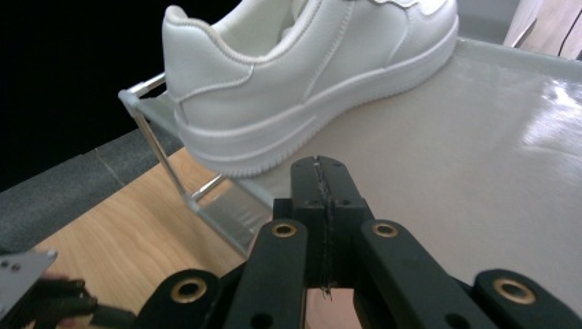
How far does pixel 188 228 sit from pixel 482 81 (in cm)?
37.6

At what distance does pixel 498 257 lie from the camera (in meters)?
0.15

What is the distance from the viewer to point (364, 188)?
19.5 cm

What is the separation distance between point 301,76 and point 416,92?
124 millimetres

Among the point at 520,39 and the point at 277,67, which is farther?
the point at 520,39

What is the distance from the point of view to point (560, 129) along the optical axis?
0.21m

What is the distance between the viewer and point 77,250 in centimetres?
40.5

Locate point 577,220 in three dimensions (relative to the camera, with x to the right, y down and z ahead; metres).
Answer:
(0.157, 0.031, 0.162)

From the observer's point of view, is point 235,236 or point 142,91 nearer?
point 142,91

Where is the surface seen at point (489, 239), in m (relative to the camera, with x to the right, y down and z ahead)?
(0.109, 0.041, 0.162)

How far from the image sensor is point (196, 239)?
39.5cm

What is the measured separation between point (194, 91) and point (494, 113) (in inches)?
8.60

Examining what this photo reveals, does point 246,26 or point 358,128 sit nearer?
point 246,26

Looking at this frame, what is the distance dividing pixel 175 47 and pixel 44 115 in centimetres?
123.0

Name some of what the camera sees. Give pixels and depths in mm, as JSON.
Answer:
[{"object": "white sneaker", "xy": [302, 76], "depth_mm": 183}]

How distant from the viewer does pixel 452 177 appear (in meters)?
0.19

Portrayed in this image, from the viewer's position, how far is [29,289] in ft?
0.74

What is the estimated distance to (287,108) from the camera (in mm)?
189
